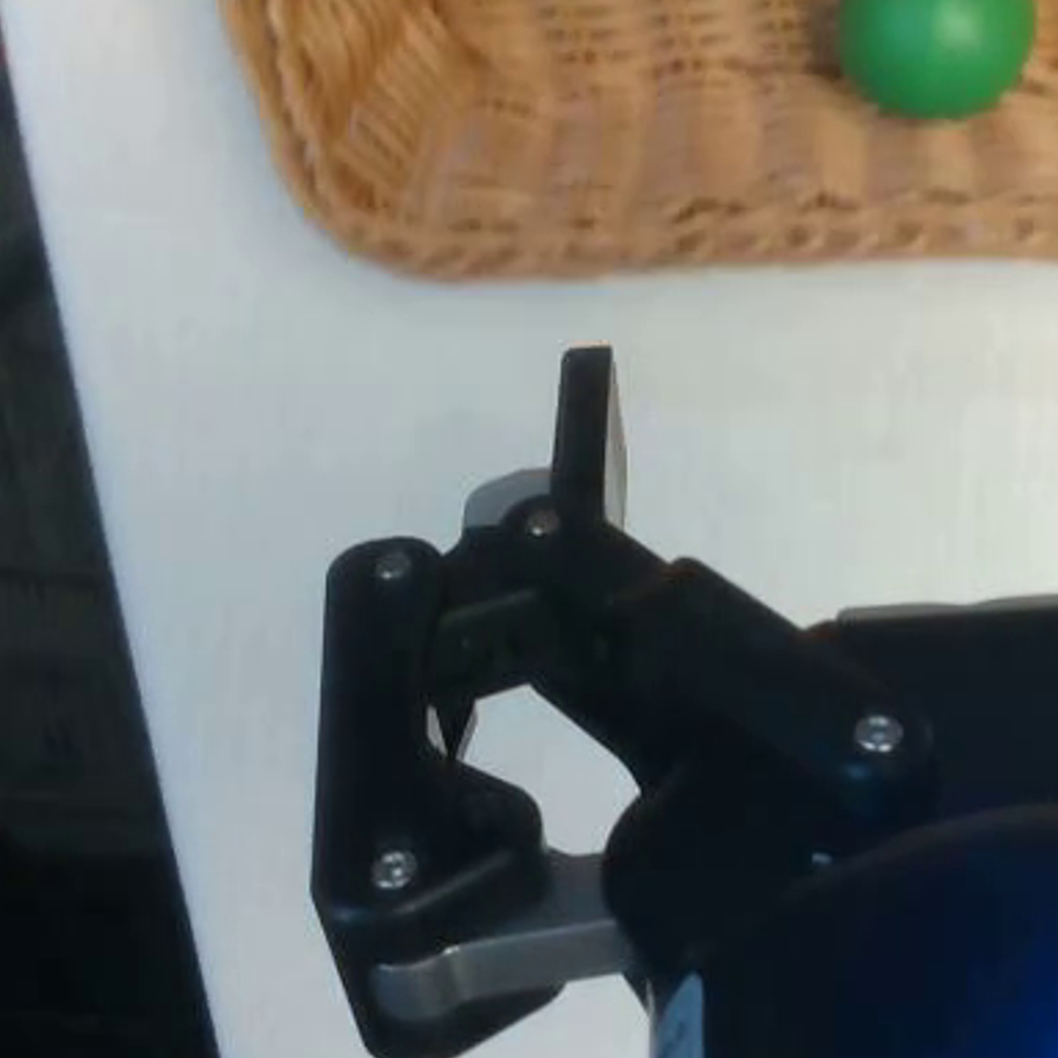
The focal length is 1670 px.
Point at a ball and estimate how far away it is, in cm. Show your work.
Location: (935, 17)
Endpoints: (835, 22), (1034, 22)
Size in pixels = 1034 - 835 = 199 px
True size ≈ 4.4 cm
Distance = focal length · true size / size in pixels = 1670 · 4.4 / 199 = 36.9 cm
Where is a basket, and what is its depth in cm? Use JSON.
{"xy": [399, 164], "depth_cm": 40.1}
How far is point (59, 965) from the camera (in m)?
1.718
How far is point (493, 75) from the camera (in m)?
0.418
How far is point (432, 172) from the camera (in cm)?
40.3
